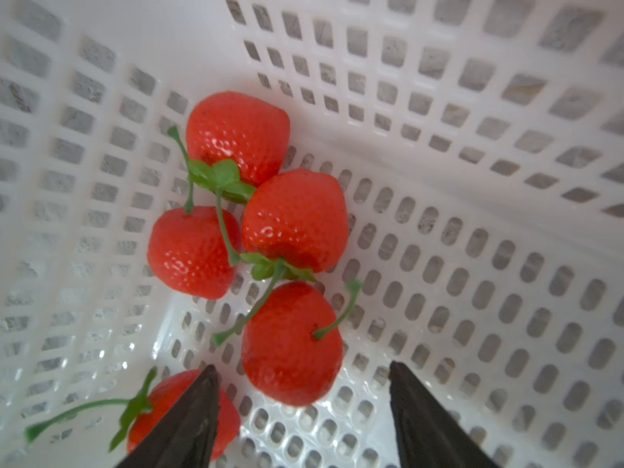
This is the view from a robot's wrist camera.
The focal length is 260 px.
Guess how far the spot at column 229, row 275 is from the lens. Roughly is fine.
Answer:
~118 millimeters
What depth does the camera see the spot at column 49, row 289 at? Roughly is fine.
Answer:
~96 millimeters
What's the depth to the spot at column 616, row 180? Roughly is fine.
Answer:
~74 millimeters
